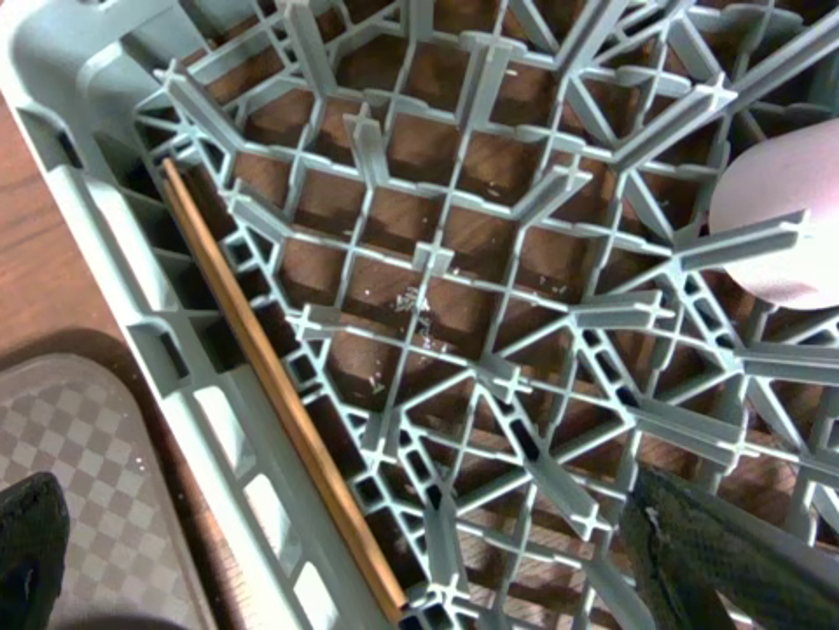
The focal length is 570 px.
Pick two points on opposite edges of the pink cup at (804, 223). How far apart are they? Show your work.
Actual span ~ 7.1 cm
Endpoints: (804, 128), (804, 308)
Span in pixels = 308 - 128 = 180 px
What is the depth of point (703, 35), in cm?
26.6
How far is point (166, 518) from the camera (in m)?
0.30
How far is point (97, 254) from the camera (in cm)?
20.6
